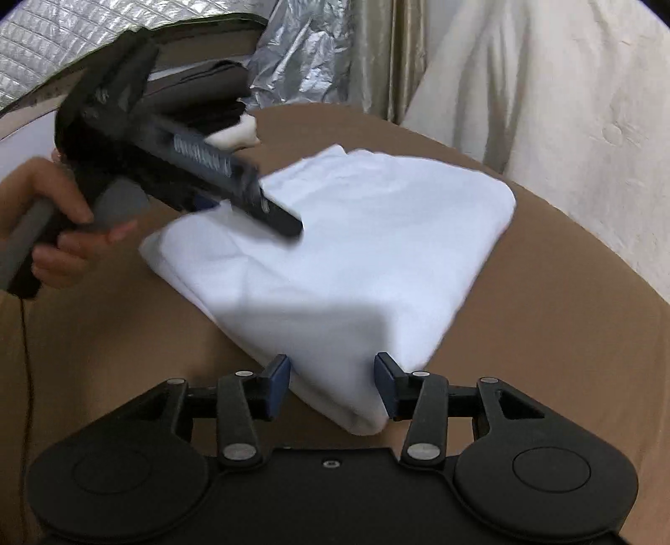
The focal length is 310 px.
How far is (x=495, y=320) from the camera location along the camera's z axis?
0.209 metres

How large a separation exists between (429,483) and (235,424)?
0.045 metres

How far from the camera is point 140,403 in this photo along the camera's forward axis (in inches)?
2.84

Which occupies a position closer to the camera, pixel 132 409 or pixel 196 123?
pixel 132 409

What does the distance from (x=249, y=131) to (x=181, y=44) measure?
0.790 metres

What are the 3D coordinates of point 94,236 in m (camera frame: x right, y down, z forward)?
(-0.146, -0.032, 0.153)

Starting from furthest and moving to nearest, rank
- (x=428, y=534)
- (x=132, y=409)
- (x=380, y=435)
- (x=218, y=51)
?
(x=218, y=51) > (x=380, y=435) > (x=132, y=409) > (x=428, y=534)

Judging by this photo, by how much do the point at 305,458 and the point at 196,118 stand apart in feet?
1.576

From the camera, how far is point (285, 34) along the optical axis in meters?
0.851

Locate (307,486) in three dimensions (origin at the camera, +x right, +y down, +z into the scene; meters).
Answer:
(-0.004, 0.035, 0.048)

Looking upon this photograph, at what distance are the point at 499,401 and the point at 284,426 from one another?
4.55 inches

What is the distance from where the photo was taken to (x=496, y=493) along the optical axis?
41 millimetres

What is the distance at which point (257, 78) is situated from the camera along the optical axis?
0.922 m

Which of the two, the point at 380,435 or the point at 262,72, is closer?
the point at 380,435

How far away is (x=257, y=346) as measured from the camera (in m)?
0.184

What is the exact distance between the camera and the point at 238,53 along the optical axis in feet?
2.957

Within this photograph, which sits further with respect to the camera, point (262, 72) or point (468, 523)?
point (262, 72)

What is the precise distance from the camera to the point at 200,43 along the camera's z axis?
809 millimetres

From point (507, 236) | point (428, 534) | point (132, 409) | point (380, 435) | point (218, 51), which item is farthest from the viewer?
point (218, 51)

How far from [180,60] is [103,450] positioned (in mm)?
1235

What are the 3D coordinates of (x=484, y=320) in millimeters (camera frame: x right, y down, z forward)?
(109, 23, 209)

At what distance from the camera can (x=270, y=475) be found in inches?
2.01

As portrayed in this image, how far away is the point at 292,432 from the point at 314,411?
0.66 inches
